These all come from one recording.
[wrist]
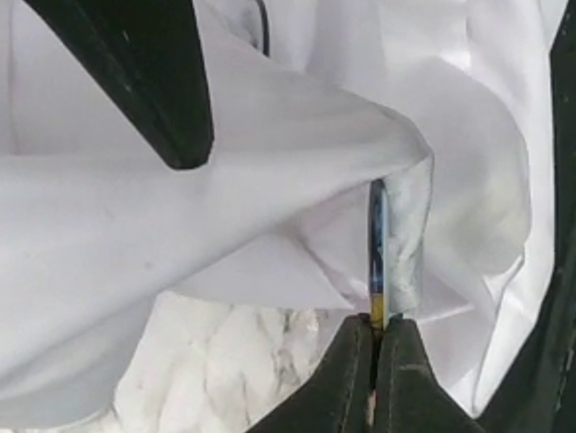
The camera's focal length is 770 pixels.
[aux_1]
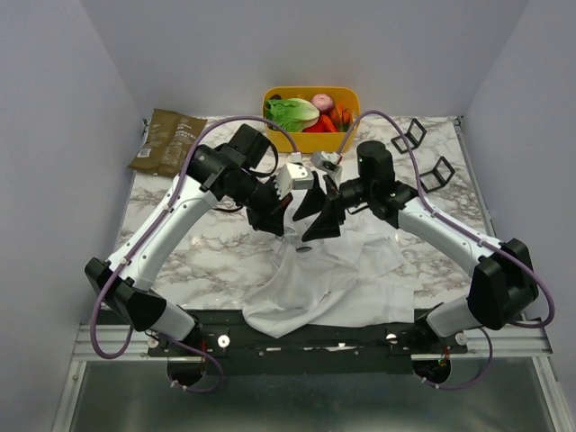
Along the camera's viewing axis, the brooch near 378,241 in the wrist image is 13cm out.
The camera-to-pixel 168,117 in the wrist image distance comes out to 13cm.
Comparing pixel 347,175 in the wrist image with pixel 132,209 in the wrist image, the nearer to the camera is pixel 347,175 in the wrist image.
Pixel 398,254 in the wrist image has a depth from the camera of 14cm.
